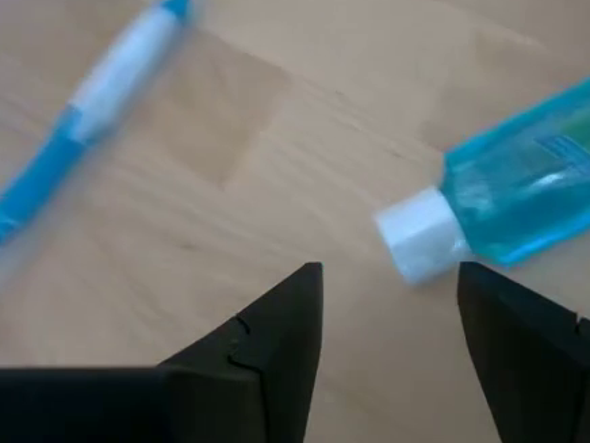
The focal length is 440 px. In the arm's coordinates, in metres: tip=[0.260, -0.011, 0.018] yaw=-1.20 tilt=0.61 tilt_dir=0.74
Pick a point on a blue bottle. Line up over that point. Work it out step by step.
Blue bottle: pixel (578, 161)
Going straight down, the gripper lands at: (404, 281)
Gap right in the image ≈ 0.049 m
Gap up in the image ≈ 0.031 m
Image right, in the arm's axes = (cos(yaw), sin(yaw)) = (cos(-1.20), sin(-1.20)) = (0.362, -0.932)
Image up, in the arm's axes = (-sin(yaw), cos(yaw)) = (0.932, 0.362)
Move = gap right × image right + gap up × image up = 0.049 × (0.362, -0.932) + 0.031 × (0.932, 0.362) = (0.047, -0.034) m
Goal = tip + move = (0.260, -0.011) + (0.047, -0.034) = (0.307, -0.045) m
Distance to move = √(0.047² + (-0.034)²) = 0.058 m
Lined up before moving (within 0.02 m)? 0.058 ≥ 0.02, so no
